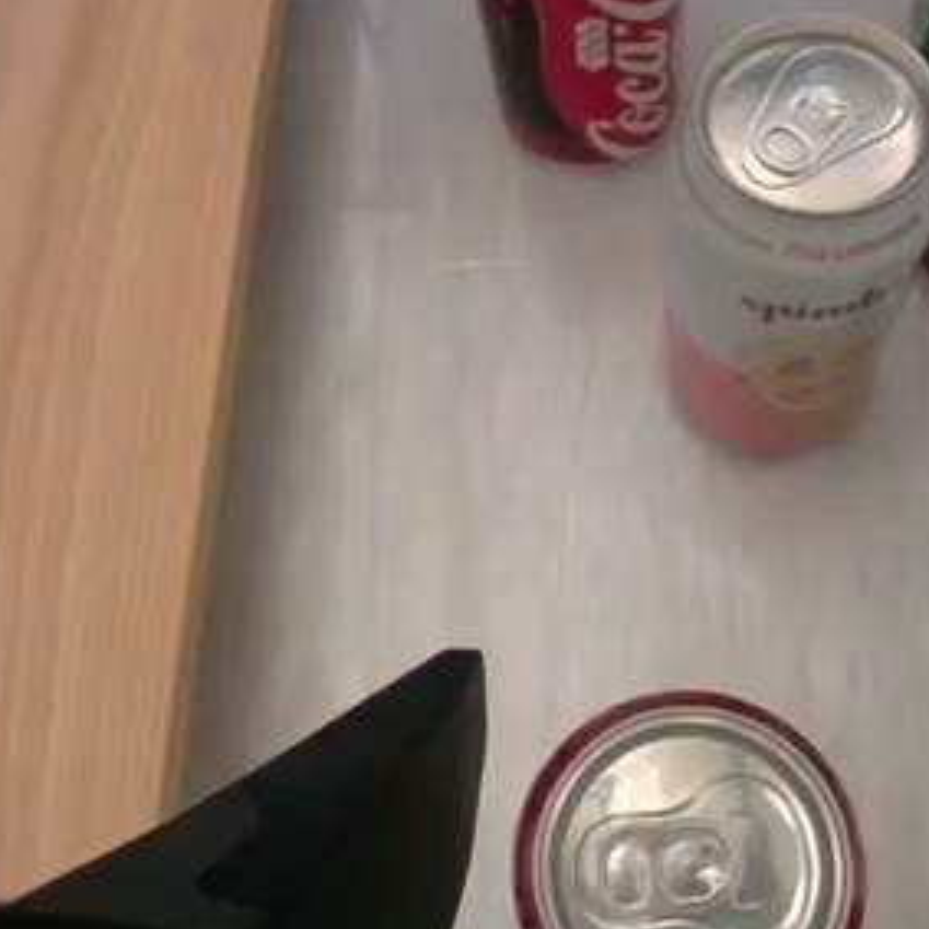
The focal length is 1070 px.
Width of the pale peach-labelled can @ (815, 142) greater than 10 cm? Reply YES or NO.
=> NO
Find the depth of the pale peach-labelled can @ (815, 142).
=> around 230 mm
